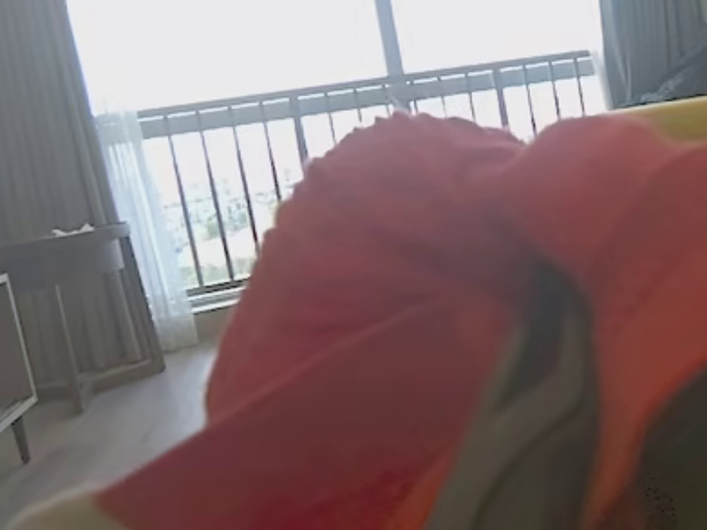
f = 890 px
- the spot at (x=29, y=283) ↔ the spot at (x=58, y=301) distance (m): 0.09
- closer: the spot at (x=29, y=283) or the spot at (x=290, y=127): spot at (x=29, y=283)
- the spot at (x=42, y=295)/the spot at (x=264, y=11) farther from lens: spot at (x=264, y=11)
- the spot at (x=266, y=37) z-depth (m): 3.52
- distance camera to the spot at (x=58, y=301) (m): 2.96
